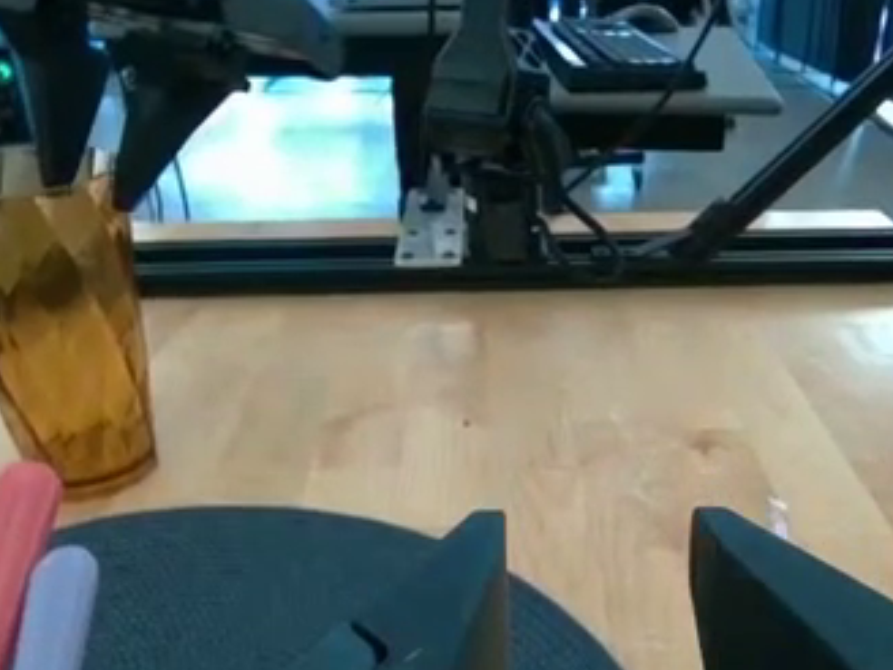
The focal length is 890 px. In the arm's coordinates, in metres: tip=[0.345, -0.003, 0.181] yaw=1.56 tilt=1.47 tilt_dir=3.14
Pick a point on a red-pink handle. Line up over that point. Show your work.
Red-pink handle: pixel (23, 497)
Where the gripper would land: below the picture
Gap right in the picture ≈ -0.145 m
Gap up in the picture ≈ 0.111 m
Picture right, in the arm's axes = (cos(yaw), sin(yaw)) = (cos(1.56), sin(1.56)) = (0.011, 1.000)
Picture up, in the arm's axes = (-sin(yaw), cos(yaw)) = (-1.000, 0.011)
Move = gap right · picture right + gap up · picture up = -0.145 · (0.011, 1.000) + 0.111 · (-1.000, 0.011) = (-0.113, -0.144) m
New position = tip + move = (0.345, -0.003) + (-0.113, -0.144) = (0.232, -0.147) m
Length of the move = √((-0.113)² + (-0.144)²) = 0.183 m
Already lined up (within 0.02 m)? 0.183 ≥ 0.02, so no
